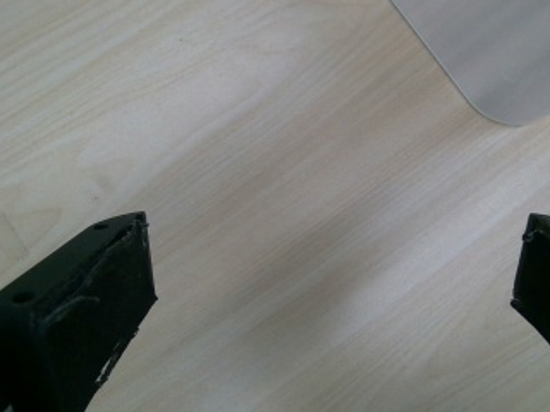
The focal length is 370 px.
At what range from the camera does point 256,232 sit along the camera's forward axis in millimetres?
182

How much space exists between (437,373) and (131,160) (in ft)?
0.592

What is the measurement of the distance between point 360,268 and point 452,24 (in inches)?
5.32

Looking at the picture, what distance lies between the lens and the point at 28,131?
0.189 metres

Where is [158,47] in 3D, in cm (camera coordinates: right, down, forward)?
(-5.8, -8.0, 19.1)

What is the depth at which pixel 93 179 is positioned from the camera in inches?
7.34

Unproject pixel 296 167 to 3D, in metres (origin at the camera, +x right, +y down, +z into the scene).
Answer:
(0.011, -0.019, 0.184)

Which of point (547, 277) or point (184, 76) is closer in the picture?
point (547, 277)

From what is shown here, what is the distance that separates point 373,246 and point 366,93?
77 millimetres

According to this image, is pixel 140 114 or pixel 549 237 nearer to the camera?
pixel 549 237

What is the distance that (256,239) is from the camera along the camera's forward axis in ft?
0.596

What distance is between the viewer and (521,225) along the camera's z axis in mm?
178

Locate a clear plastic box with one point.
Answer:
[528,59]

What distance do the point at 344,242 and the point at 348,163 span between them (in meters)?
0.039

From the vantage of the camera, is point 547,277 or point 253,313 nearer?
point 547,277

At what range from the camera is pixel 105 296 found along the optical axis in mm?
75

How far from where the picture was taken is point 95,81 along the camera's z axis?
0.625 ft

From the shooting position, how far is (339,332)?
177 mm
